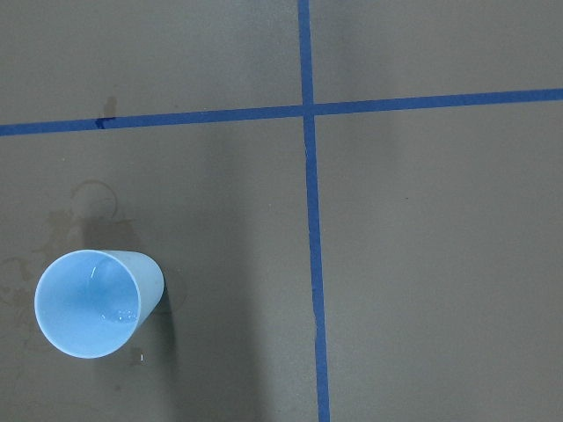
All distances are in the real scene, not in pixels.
How far is it from point column 371, row 200 over to point column 515, row 187? Tell me briefly.
approx 12.5 centimeters
How far into the scene is point column 157, row 215, counting from the camera? Tell me briefly.
36.7 centimeters, roughly.
How far back from the lens is point column 371, row 200? Tell me briefly.
About 36.0 centimeters from the camera.
Compare the depth of point column 120, row 15 and point column 70, row 306. Which is farther? Answer in a sentence.
Point column 120, row 15 lies farther out.
Find the distance between point column 198, row 105 and the camera. Tell me briefly.
Around 36.5 centimeters.
Find the distance between point column 70, row 296 and the camera. Tell me briefly.
32.0 centimeters, roughly.
